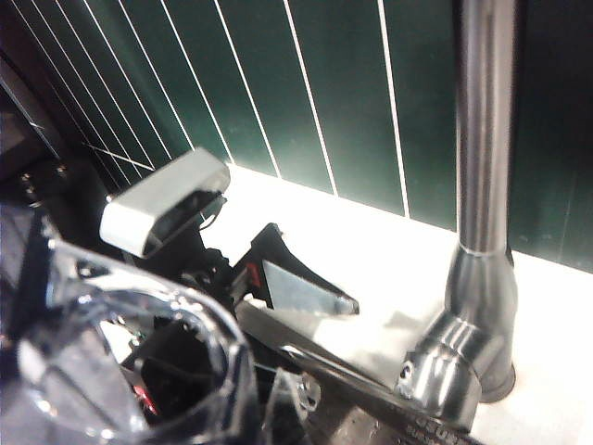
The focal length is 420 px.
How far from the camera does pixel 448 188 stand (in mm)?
314

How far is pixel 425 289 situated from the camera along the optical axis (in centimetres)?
37.2

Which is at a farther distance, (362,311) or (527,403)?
(362,311)

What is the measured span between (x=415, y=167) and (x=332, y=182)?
10.1 cm

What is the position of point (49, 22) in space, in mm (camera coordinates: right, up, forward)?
(-356, 280, 595)

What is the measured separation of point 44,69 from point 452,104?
74.0 cm

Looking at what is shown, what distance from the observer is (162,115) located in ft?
1.80

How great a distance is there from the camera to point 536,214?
0.917ft

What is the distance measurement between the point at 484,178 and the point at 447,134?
11.1 cm

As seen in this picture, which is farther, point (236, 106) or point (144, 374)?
point (236, 106)

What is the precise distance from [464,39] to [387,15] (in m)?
0.12

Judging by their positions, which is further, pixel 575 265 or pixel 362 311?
pixel 362 311

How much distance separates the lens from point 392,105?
298 millimetres

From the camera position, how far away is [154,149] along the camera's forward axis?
25.33 inches

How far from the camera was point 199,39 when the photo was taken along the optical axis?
39.3 cm

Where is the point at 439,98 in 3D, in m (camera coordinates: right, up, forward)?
(0.088, 0.078, 0.270)

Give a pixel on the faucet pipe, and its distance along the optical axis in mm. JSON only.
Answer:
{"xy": [482, 121], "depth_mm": 164}

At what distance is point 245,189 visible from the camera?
0.51 meters
